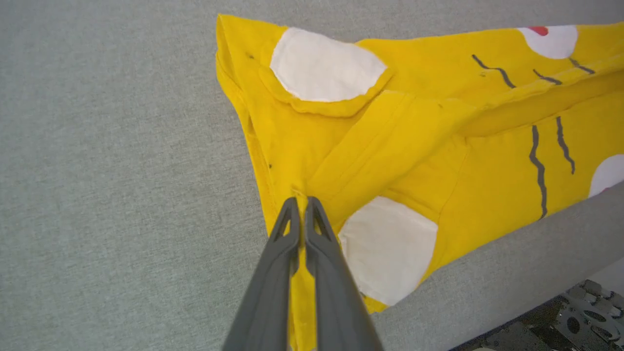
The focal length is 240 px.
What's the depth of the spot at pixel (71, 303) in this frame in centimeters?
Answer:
Depth: 13.8 cm.
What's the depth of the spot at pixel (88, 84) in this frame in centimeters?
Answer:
Depth: 17.3 cm.
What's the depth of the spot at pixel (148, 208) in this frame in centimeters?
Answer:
Depth: 15.1 cm.
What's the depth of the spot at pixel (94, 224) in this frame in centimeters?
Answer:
Depth: 14.7 cm.
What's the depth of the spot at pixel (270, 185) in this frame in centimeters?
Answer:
Depth: 14.5 cm.
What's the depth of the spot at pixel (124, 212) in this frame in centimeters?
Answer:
Depth: 15.0 cm.
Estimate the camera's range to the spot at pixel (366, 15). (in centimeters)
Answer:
Estimated at 20.7 cm.
